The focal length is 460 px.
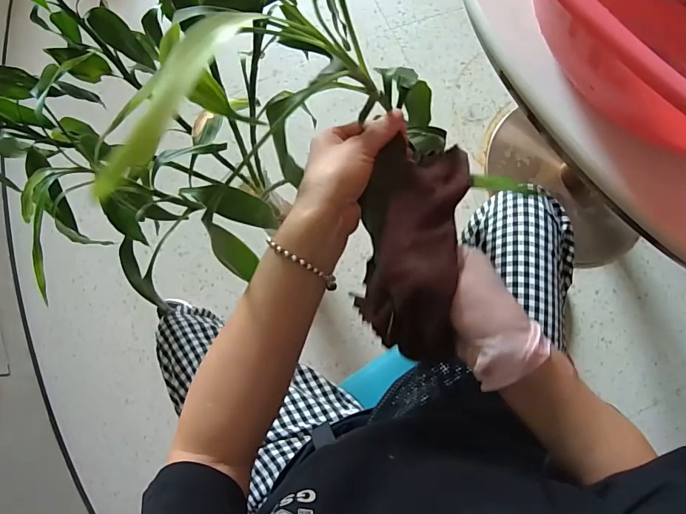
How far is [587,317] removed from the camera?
976mm

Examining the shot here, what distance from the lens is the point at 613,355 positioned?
959 mm

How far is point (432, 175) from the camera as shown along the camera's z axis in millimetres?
366

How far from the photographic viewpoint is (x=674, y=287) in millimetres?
947

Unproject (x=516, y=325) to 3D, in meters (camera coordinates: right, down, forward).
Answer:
(0.121, 0.047, 0.299)

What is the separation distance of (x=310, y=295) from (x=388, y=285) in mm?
58

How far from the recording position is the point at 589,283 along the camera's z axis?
3.256 ft

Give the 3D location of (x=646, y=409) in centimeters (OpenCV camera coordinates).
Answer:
(76.7, 37.2, 91.6)

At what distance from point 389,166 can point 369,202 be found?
0.033 m

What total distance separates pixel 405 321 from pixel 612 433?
18.9cm

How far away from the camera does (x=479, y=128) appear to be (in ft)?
3.592

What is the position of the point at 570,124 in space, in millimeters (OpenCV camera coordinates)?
(172, -108, 311)

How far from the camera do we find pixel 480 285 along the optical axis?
306mm

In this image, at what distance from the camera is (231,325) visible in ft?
1.059

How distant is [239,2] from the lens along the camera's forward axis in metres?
0.498
